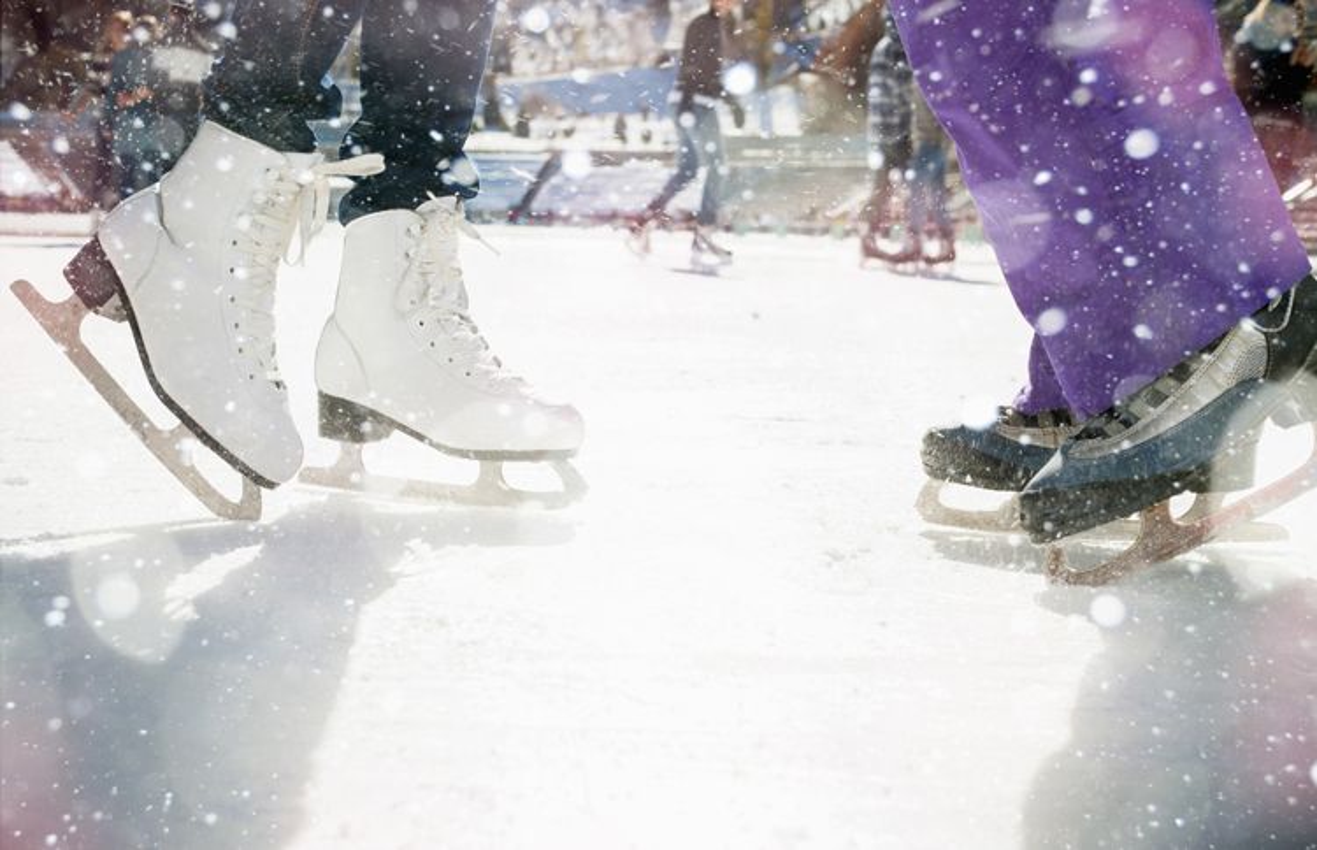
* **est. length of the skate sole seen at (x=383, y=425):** 0.7 feet
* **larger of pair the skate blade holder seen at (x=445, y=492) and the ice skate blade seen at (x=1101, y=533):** the ice skate blade
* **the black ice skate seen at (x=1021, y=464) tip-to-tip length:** 1.0 feet
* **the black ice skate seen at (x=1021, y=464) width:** 0.3 feet
